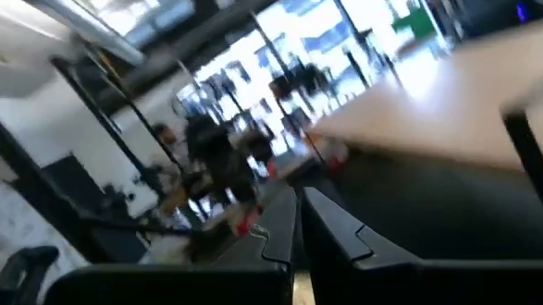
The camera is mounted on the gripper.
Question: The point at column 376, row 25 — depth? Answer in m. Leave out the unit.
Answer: 3.807

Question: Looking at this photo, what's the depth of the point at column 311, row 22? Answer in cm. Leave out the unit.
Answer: 382.6

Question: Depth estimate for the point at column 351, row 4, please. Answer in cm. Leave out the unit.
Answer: 378.4

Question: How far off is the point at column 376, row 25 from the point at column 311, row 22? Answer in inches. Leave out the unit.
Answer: 33.1

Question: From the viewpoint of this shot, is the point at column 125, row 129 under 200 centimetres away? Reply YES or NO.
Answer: NO

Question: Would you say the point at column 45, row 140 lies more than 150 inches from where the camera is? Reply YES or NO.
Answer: NO

